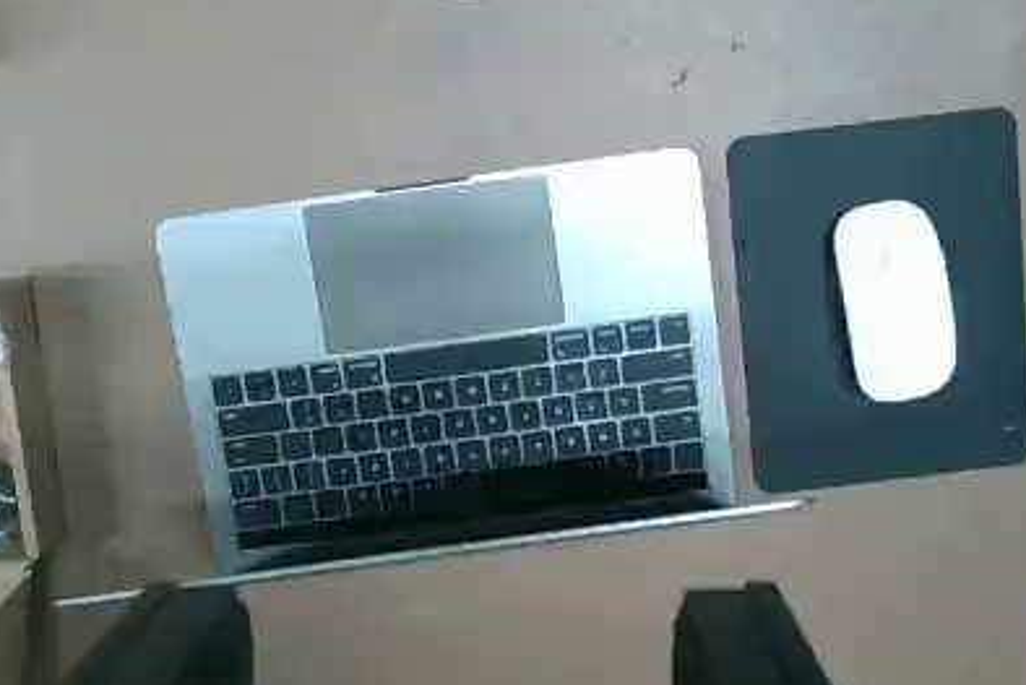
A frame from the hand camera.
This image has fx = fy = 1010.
Q1. After a 180-degree roll of the camera about its lens axis, is the silver laptop pictured to the right or left of the white mouse?
A1. Right.

Q2. If someone accidentally deleted half the image and the white mouse survived, which half went, left or right?
A2. Left.

